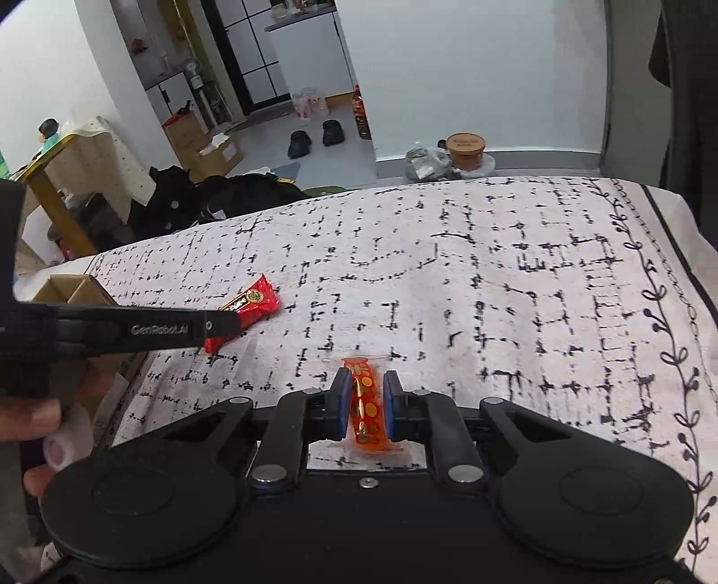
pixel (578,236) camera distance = 0.212 meters
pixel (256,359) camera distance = 0.231 meters
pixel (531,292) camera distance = 0.201 meters
